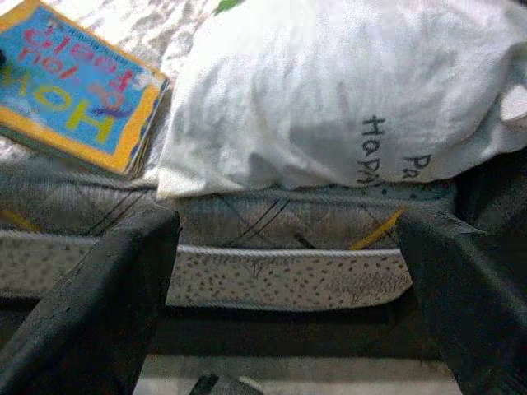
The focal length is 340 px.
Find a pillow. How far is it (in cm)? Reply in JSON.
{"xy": [299, 92], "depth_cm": 27.4}
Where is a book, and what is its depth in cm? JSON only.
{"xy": [79, 99], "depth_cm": 33.8}
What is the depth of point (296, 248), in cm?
36.8
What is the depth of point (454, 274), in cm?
7.3
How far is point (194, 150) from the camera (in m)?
0.300
